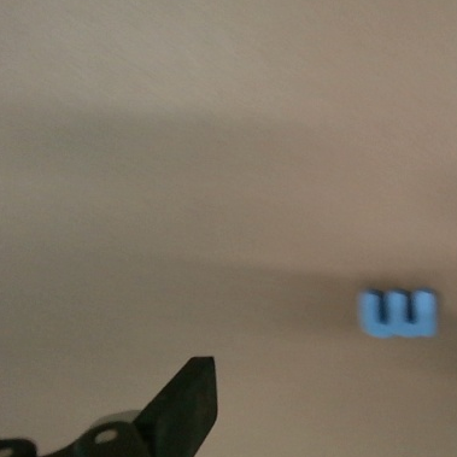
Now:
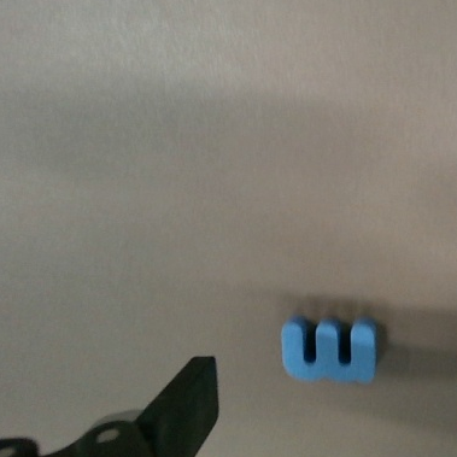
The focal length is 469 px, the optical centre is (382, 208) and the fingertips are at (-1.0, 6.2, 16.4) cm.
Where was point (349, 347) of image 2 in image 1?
[414, 310]
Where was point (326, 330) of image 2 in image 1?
[394, 298]
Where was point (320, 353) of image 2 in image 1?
[390, 315]
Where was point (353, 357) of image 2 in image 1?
[418, 318]
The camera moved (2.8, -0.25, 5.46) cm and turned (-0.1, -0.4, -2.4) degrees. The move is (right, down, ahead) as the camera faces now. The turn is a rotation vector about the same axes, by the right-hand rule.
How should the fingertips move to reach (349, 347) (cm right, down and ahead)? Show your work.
In image 1: (414, 310)
Lens distortion: small
Without the rotation = (414, 310) rotated by (0.1, 0.4, 2.4) degrees = (413, 311)
Disparity in x = 413 - 349 = 64 px
Pixels from centre = 413 - 382 = 31 px
Depth = (focal length * move right - pixels from centre * move ahead) / disparity = (469 * 2.8 - 31 * 5.46) / 64 = (1313.2 - 169.26) / 64 = 1143.94 / 64 = 17.9 cm
Right of the camera = (x - centre x) * depth / focal length = (349 - 382) * 17.9 / 469 = -1.3 cm
Down from the camera = (y - centre y) * depth / focal length = (347 - 208) * 17.9 / 469 = 5.3 cm
Offset = (right, down, depth) - fingertips = (-1.3, 5.3, 17.9) - (-1.0, 6.2, 16.4) = (-0.3, -0.9, 1.5) cm
Between the fingers? maybe
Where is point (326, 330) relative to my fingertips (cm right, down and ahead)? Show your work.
In image 1: (394, 298)
Lens distortion: small
Without the rotation = (394, 298) rotated by (0.1, 0.4, 2.4) degrees = (394, 298)
Disparity in x = 394 - 326 = 68 px
Pixels from centre = 394 - 382 = 12 px
Depth = (focal length * move right - pixels from centre * move ahead) / disparity = (469 * 2.8 - 12 * 5.46) / 68 = (1313.2 - 65.52) / 68 = 1247.68 / 68 = 18.3 cm
Right of the camera = (x - centre x) * depth / focal length = (326 - 382) * 18.3 / 469 = -2.2 cm
Down from the camera = (y - centre y) * depth / focal length = (330 - 208) * 18.3 / 469 = 4.8 cm
Offset = (right, down, depth) - fingertips = (-2.2, 4.8, 18.3) - (-1.0, 6.2, 16.4) = (-1.2, -1.4, 1.9) cm
Between the fingers? no
